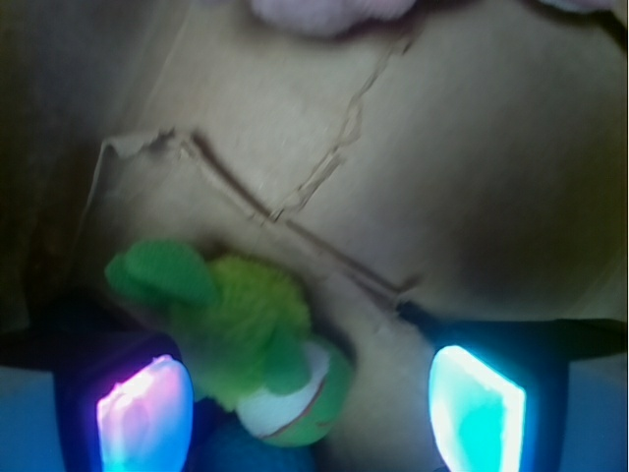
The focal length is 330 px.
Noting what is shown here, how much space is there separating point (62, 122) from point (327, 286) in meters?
0.100

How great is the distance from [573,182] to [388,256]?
5.7cm

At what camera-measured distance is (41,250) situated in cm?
11.0

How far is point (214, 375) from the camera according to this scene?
3.19 inches

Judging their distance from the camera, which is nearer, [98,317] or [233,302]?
[233,302]

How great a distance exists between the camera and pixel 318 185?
0.323 feet

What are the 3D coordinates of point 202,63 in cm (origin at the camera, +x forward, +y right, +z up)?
(9.7, -3.0, 5.4)

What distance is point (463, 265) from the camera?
9.7cm

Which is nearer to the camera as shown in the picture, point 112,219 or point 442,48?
point 442,48

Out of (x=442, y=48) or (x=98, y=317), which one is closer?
(x=442, y=48)

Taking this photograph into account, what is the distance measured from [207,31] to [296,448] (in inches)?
5.14

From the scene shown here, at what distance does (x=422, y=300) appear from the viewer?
101 mm

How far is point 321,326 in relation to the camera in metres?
0.106

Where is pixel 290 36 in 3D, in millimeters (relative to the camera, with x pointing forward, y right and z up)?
(91, -3, 59)

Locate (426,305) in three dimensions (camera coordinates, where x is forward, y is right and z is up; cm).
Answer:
(10.1, 4.0, -2.0)

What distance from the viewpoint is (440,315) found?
0.332 feet

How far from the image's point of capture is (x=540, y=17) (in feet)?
0.260

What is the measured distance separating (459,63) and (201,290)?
0.301 ft

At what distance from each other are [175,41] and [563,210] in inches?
5.01

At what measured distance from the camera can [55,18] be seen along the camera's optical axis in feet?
0.270
